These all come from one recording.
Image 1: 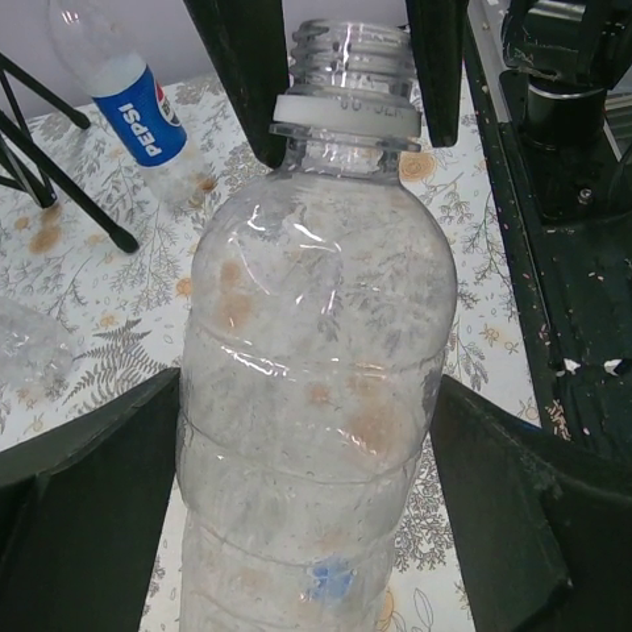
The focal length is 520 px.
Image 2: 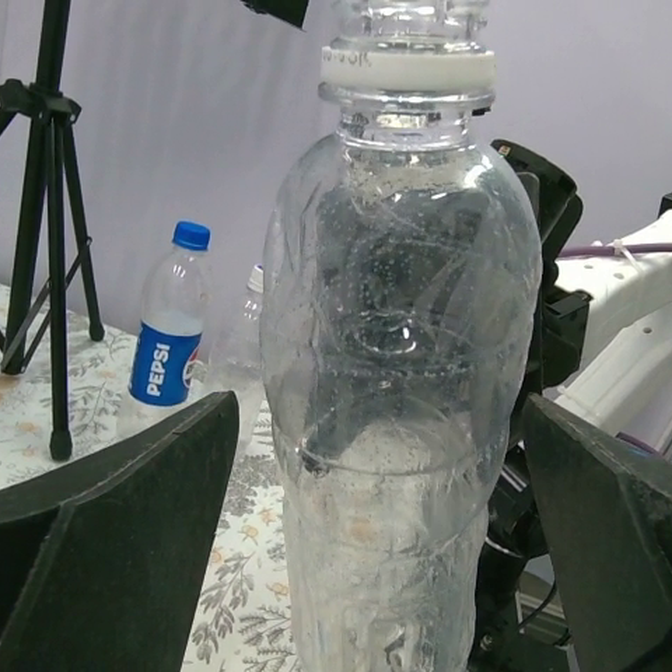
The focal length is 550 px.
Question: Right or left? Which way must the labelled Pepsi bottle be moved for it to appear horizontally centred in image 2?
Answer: right

